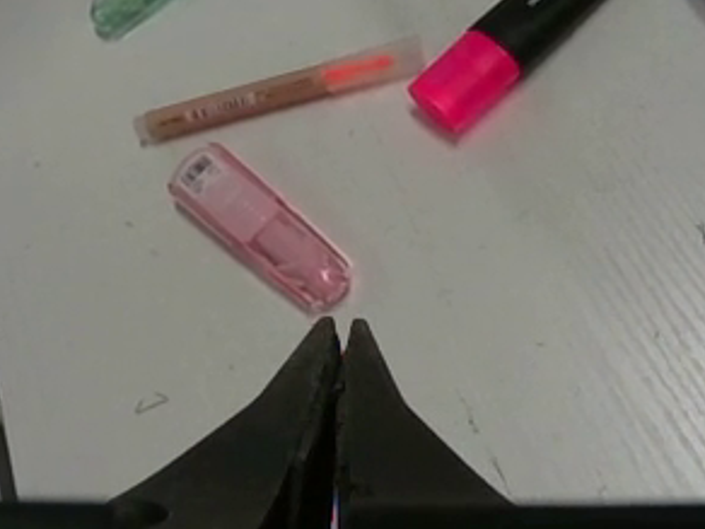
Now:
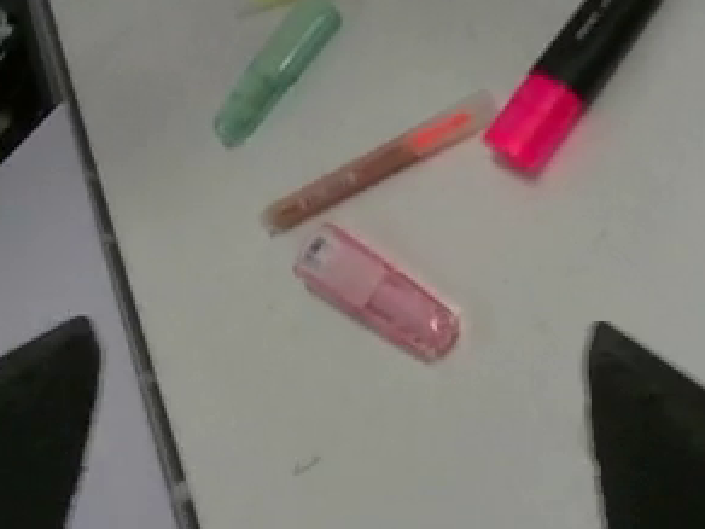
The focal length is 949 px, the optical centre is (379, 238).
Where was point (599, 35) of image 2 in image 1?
[549, 6]
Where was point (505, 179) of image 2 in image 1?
[425, 136]
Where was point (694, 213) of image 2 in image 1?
[620, 209]
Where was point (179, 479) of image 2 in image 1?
out of view
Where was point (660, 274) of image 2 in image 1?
[578, 264]
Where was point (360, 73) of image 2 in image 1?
out of view
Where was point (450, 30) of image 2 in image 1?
out of view
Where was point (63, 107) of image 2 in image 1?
out of view
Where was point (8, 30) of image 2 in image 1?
out of view
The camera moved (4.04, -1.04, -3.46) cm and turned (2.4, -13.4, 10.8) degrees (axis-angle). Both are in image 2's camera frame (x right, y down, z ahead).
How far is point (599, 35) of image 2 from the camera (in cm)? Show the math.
In image 1: (549, 6)
Lens distortion: small
Without the rotation = (549, 6) rotated by (-2.4, 13.4, -10.8) degrees = (741, -17)
Disparity in x = 741 - 599 = 142 px
Pixels from centre = 741 - 379 = 362 px
Depth = (focal length × move right - pixels from centre × move ahead) / disparity = (949 × 4.04 - 362 × (-3.46)) / 142 = (3833.96 - (-1252.52)) / 142 = 5086.48 / 142 = 35.8 cm
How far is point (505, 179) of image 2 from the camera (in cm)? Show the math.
In image 1: (425, 136)
Lens distortion: small
Without the rotation = (425, 136) rotated by (-2.4, 13.4, -10.8) degrees = (635, 145)
Disparity in x = 635 - 505 = 130 px
Pixels from centre = 635 - 379 = 256 px
Depth = (focal length × move right - pixels from centre × move ahead) / disparity = (949 × 4.04 - 256 × (-3.46)) / 130 = (3833.96 - (-885.76)) / 130 = 4719.72 / 130 = 36.3 cm
